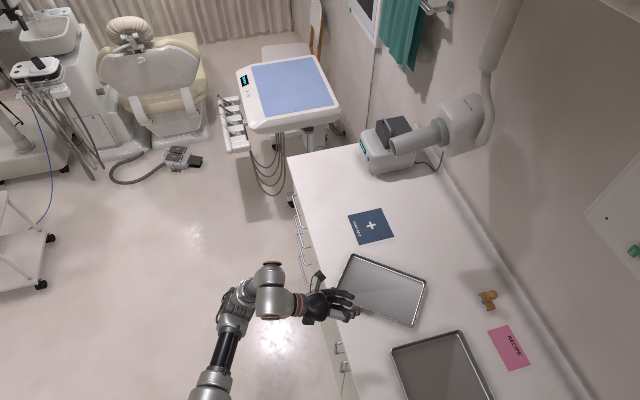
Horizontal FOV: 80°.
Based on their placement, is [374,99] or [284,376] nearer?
[284,376]

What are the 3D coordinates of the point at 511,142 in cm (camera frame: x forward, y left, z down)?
(116.7, -58.4, -17.5)

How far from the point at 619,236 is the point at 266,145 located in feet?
8.345

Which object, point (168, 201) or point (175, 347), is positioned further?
point (168, 201)

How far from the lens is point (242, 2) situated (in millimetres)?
3783

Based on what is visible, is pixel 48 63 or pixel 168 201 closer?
pixel 48 63

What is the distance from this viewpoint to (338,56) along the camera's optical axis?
2.759 m

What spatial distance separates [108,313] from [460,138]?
2.136 metres

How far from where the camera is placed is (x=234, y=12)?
3.801 m

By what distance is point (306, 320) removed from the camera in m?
1.006

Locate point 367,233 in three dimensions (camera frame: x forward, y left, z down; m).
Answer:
(1.449, -0.180, 0.127)

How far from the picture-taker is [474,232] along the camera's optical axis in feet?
4.766

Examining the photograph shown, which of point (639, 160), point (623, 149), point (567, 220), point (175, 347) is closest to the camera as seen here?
point (639, 160)

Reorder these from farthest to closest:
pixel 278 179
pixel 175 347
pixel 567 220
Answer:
pixel 278 179
pixel 175 347
pixel 567 220

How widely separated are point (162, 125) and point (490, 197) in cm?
241.1

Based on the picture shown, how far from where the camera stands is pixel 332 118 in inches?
80.88

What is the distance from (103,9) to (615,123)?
4.015m

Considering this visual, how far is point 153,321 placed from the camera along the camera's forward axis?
7.146 ft

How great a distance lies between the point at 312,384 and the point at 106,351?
1.134 metres

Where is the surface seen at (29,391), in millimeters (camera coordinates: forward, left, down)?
(1959, 1488, 981)

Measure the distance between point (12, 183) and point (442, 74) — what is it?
307.6 centimetres

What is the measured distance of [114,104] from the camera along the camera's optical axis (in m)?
2.791

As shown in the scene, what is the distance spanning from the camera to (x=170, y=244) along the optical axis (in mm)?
2490
